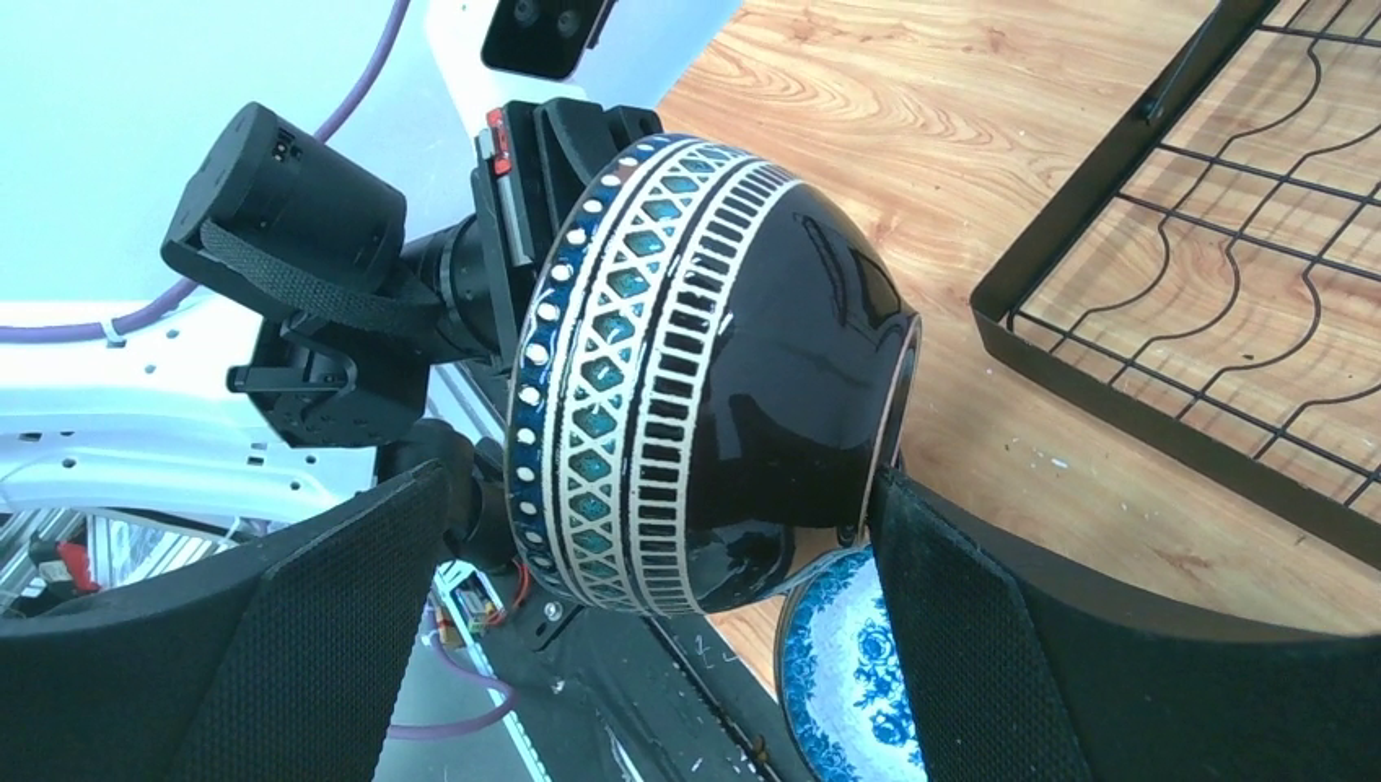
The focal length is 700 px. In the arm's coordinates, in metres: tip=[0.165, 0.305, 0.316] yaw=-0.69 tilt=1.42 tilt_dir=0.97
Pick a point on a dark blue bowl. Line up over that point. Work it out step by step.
Dark blue bowl: pixel (702, 375)
Where the gripper would land: (958, 671)
Offset right in the image ≈ 0.027 m (measured parallel to the ground, though from here the point appears left of the landing spot)
Offset up in the image ≈ 0.002 m
Image right, in the arm's axes = (cos(yaw), sin(yaw)) = (cos(-0.69), sin(-0.69)) = (0.771, -0.637)
Image up, in the arm's axes = (-sin(yaw), cos(yaw)) = (0.637, 0.771)
Move = offset right · image right + offset up · image up = 0.027 · (0.771, -0.637) + 0.002 · (0.637, 0.771) = (0.022, -0.016) m
New position = tip + move = (0.165, 0.305) + (0.022, -0.016) = (0.187, 0.289) m
Distance to move = √(0.022² + (-0.016)²) = 0.027 m
Already lined up (within 0.02 m)? 0.027 ≥ 0.02, so no
